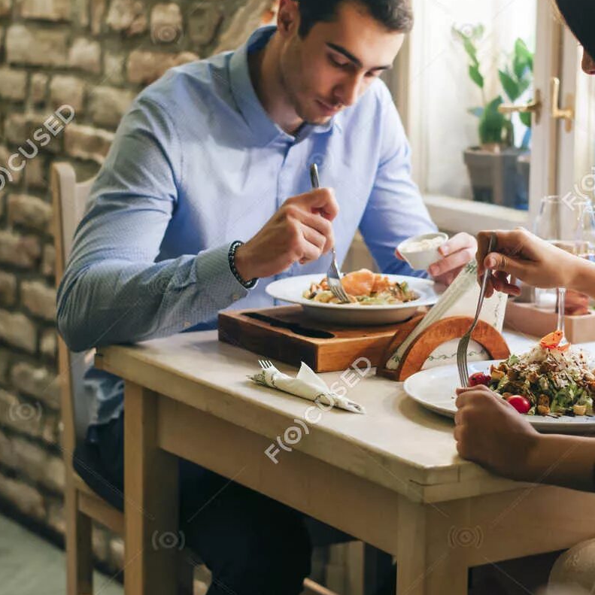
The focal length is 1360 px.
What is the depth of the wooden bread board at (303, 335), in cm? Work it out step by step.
Edges: (217, 326), (394, 346)
True size across the line of sight ≈ 24.3 cm
Size in the image = √((394 - 217)² + (346 - 326)²) = 178 px
Depth = focal length × true size / size in the image = 1360 × 24.3 / 178 = 185.7 cm
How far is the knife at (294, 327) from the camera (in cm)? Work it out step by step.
Edges: (244, 312), (333, 337)
True size across the line of sight ≈ 13.1 cm
Size in the image = √((333 - 244)² + (337 - 312)²) = 92 px
Depth = focal length × true size / size in the image = 1360 × 13.1 / 92 = 193.7 cm
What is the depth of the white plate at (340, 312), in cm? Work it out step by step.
Edges: (269, 295), (438, 297)
True size across the line of sight ≈ 24.1 cm
Size in the image = √((438 - 269)² + (297 - 295)²) = 169 px
Depth = focal length × true size / size in the image = 1360 × 24.1 / 169 = 193.9 cm
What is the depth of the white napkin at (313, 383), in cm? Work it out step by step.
Edges: (253, 374), (364, 411)
True size across the line of sight ≈ 14.2 cm
Size in the image = √((364 - 253)² + (411 - 374)²) = 117 px
Depth = focal length × true size / size in the image = 1360 × 14.2 / 117 = 165.1 cm
